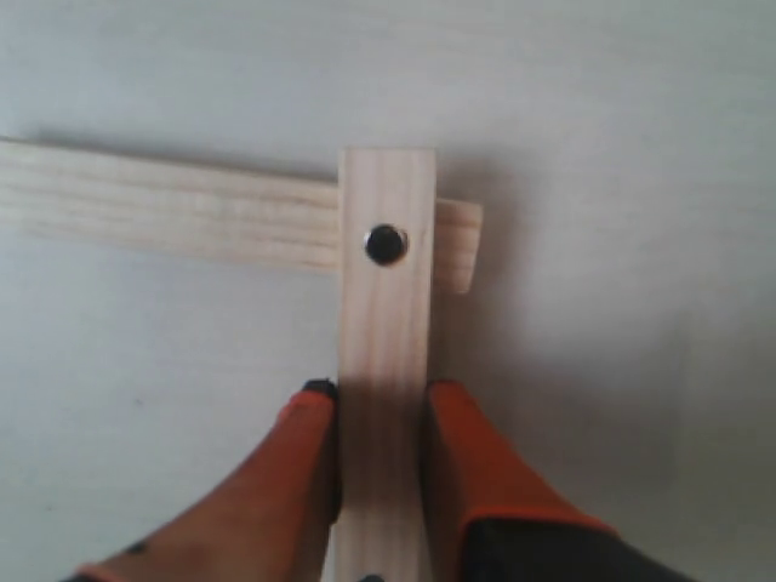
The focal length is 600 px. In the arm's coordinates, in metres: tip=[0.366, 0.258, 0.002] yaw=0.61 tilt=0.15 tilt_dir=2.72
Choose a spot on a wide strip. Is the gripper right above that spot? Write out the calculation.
Wide strip: at (386, 315)
Spot straight below the gripper: (383, 424)
Gap right in the picture ≈ 0.001 m
Gap up in the picture ≈ 0.025 m
Picture right, in the arm's axes = (cos(yaw), sin(yaw)) = (cos(0.61), sin(0.61)) = (0.820, 0.573)
Picture up, in the arm's axes = (-sin(yaw), cos(yaw)) = (-0.573, 0.820)
Move = gap right × picture right + gap up × picture up = 0.001 × (0.820, 0.573) + 0.025 × (-0.573, 0.820) = (-0.014, 0.021) m
Goal = tip + move = (0.366, 0.258) + (-0.014, 0.021) = (0.352, 0.279) m
Distance to move = √((-0.014)² + 0.021²) = 0.025 m
Lined up (within 0.02 m)? 0.025 ≥ 0.02, so no
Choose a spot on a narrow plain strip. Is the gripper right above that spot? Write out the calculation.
Narrow plain strip: at (171, 206)
Spot straight below the gripper: (383, 424)
Gap right in the picture ≈ -0.045 m
Gap up in the picture ≈ 0.041 m
Picture right, in the arm's axes = (cos(yaw), sin(yaw)) = (cos(0.61), sin(0.61)) = (0.820, 0.573)
Picture up, in the arm's axes = (-sin(yaw), cos(yaw)) = (-0.573, 0.820)
Move = gap right × picture right + gap up × picture up = -0.045 × (0.820, 0.573) + 0.041 × (-0.573, 0.820) = (-0.060, 0.008) m
Goal = tip + move = (0.366, 0.258) + (-0.060, 0.008) = (0.306, 0.266) m
Distance to move = √((-0.060)² + 0.008²) = 0.061 m
Lined up (within 0.02 m)? 0.061 ≥ 0.02, so no
